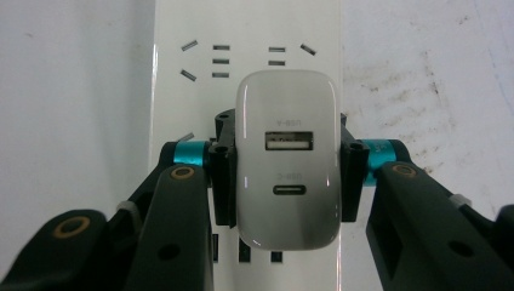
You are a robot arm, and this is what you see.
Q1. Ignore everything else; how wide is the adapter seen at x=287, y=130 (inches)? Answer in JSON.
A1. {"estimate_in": 1.3}

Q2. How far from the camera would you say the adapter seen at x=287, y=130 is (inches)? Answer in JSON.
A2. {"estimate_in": 3.5}

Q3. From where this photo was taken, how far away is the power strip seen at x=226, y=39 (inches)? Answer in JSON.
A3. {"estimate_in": 4.7}

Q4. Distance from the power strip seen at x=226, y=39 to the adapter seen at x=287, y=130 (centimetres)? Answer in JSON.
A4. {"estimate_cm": 5.8}

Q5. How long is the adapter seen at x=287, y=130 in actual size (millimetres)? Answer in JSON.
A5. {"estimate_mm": 59}

